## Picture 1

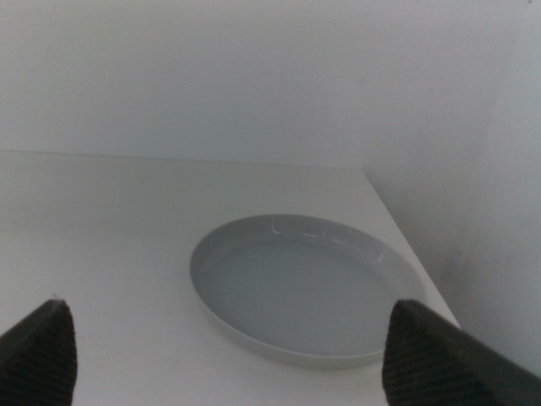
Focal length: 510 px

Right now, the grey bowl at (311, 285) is 312 mm from the gripper tips.
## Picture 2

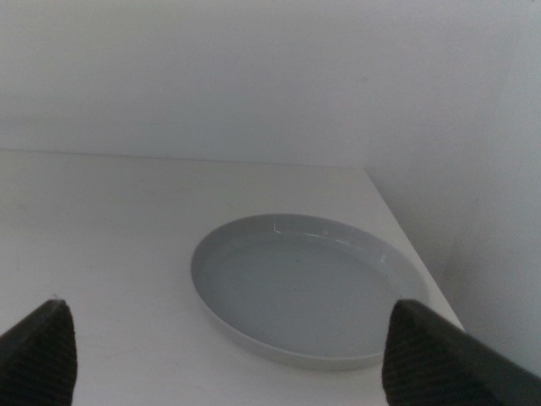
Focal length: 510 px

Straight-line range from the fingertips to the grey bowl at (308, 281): 316 mm.
